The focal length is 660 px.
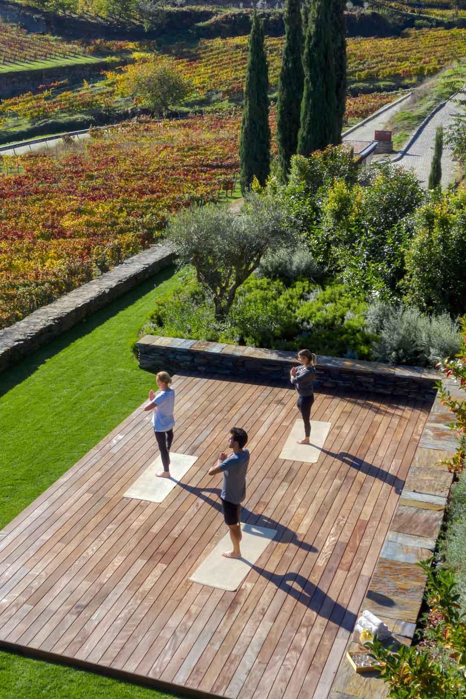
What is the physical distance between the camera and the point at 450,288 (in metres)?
12.5

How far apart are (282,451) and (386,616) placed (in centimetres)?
382

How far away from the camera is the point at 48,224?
23141mm

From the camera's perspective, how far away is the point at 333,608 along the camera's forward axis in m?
6.69

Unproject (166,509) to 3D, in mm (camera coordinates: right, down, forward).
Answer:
(-851, 2047, 8445)

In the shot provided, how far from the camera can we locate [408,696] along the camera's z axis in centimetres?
352

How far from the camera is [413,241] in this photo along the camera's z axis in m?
12.6

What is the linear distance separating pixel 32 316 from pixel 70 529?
23.8 ft

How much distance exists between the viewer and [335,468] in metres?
9.16

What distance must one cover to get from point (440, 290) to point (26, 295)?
9353 millimetres

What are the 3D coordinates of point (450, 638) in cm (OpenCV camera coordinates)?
(121, 160, 366)

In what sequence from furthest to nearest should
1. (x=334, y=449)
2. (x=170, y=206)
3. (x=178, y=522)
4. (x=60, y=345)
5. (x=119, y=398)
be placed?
(x=170, y=206)
(x=60, y=345)
(x=119, y=398)
(x=334, y=449)
(x=178, y=522)

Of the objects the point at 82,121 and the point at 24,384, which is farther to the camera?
the point at 82,121

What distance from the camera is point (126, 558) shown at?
7570 mm

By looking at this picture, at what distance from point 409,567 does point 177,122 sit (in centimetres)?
4674

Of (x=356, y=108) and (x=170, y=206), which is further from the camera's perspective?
(x=356, y=108)

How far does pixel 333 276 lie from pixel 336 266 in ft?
0.81

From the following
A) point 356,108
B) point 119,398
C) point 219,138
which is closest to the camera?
point 119,398

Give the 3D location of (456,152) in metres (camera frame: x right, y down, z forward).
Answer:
(10.53, -9.29, 31.02)

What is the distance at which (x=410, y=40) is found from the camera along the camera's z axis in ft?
255

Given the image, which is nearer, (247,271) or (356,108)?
(247,271)

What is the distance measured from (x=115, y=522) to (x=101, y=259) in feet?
37.9

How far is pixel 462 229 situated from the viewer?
1229 cm
